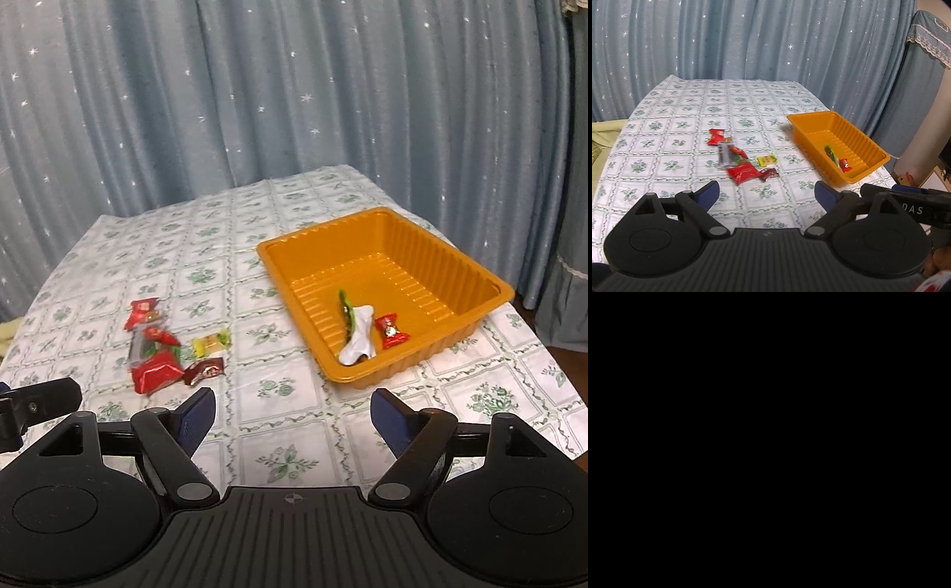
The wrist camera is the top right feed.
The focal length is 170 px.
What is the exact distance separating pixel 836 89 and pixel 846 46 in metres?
0.320

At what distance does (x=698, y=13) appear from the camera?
24.48 inches

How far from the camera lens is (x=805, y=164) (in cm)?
42.9

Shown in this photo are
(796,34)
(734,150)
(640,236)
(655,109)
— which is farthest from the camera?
(796,34)

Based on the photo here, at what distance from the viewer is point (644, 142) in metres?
0.395

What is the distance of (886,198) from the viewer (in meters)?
0.075

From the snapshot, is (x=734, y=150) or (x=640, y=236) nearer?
(x=640, y=236)

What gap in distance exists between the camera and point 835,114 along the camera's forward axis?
0.558 metres

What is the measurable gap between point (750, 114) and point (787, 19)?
647 millimetres

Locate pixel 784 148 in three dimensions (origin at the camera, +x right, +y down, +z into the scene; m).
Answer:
(0.048, 0.019, 0.467)

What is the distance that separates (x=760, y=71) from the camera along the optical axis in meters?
0.956

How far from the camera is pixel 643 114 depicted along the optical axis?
1.606 ft

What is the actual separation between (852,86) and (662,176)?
1.410 m

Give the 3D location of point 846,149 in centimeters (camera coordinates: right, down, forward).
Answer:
(25.7, 2.3, 50.7)

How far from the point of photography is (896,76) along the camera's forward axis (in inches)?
40.33

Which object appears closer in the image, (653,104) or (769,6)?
(653,104)

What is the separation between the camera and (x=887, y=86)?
1115 millimetres

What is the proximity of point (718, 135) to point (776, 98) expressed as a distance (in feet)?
1.244

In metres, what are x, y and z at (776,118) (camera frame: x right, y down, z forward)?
(0.033, -0.081, 0.586)

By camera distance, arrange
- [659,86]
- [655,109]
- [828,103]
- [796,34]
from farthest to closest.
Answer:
[828,103] → [796,34] → [659,86] → [655,109]

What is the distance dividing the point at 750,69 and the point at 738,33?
231mm

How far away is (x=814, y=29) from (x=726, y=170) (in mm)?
983

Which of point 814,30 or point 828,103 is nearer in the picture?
point 814,30
